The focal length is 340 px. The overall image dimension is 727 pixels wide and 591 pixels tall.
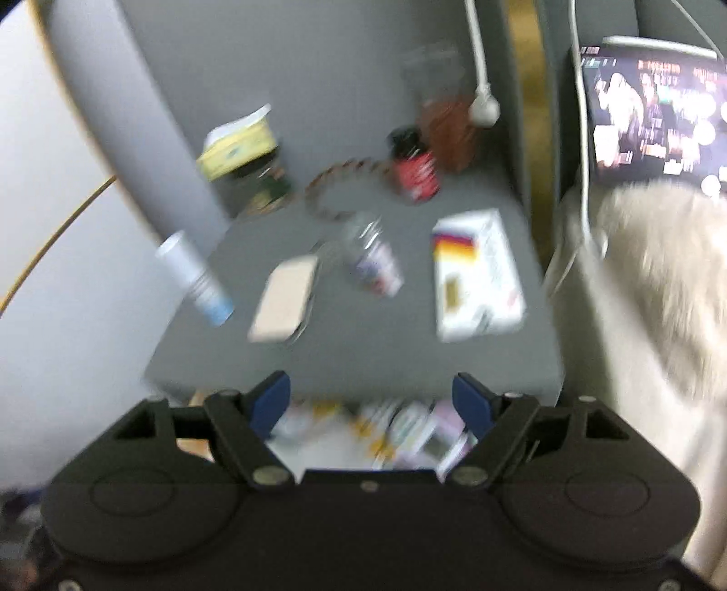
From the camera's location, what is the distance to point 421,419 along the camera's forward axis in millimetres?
358

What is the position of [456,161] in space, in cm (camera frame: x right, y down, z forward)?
(11.5, -18.9, 42.3)

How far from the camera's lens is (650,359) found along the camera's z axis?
0.215m

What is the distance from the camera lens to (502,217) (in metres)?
0.366

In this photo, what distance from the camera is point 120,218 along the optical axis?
0.453 metres

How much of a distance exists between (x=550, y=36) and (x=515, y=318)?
312 millimetres

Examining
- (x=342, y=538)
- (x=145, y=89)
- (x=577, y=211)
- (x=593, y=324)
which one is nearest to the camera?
(x=342, y=538)

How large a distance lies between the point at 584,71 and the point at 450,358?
326 millimetres

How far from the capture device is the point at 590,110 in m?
0.251

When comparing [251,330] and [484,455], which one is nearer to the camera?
[484,455]

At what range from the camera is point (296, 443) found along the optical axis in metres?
0.376

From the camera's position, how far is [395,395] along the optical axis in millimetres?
272

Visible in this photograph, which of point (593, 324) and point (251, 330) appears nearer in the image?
point (593, 324)

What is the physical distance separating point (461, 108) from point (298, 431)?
442 millimetres

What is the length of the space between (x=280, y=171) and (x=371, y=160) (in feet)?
0.508

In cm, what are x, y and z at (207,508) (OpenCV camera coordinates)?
(-2.9, 3.6, 4.5)

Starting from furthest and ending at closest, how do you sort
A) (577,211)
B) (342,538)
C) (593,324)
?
1. (577,211)
2. (593,324)
3. (342,538)

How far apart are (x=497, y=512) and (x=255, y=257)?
0.478 meters

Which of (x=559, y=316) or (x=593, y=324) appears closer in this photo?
(x=593, y=324)

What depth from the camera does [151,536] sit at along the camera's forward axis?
0.116ft

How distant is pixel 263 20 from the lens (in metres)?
0.354

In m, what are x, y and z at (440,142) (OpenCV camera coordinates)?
(0.091, -0.213, 0.415)

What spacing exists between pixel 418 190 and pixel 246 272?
0.856 ft
